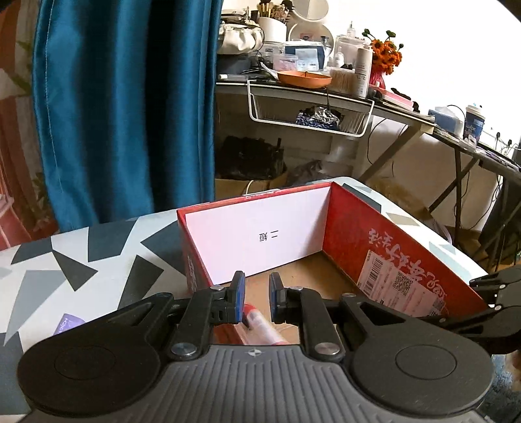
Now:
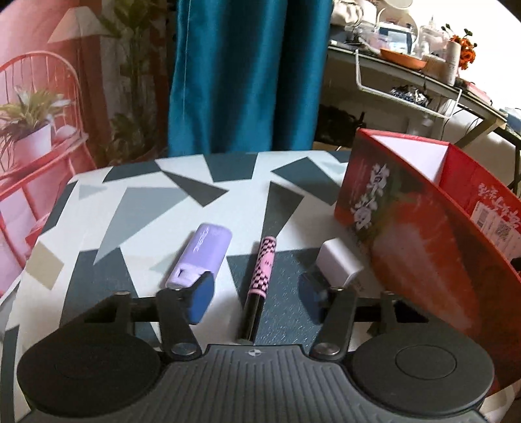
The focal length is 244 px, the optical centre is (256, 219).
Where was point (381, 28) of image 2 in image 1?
[287, 47]
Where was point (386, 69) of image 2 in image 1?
[285, 94]
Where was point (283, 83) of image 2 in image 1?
[154, 140]
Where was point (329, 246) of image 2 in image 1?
hidden
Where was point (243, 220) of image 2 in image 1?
[102, 304]
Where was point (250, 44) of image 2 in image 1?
[106, 113]
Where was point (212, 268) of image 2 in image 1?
hidden
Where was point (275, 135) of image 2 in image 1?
[158, 193]
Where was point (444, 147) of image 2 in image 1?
[325, 189]
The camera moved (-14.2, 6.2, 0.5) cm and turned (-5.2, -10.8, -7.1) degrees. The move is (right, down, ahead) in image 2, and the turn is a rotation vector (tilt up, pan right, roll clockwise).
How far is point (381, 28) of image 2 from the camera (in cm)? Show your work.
Same point in image 1: (287, 47)
Lens distortion: too large to triangulate
Depth by eye ≈ 57.4 cm
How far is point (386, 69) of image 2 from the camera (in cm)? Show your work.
Same point in image 1: (285, 94)
Lens distortion: too large to triangulate
Depth by eye ≈ 51.4 cm
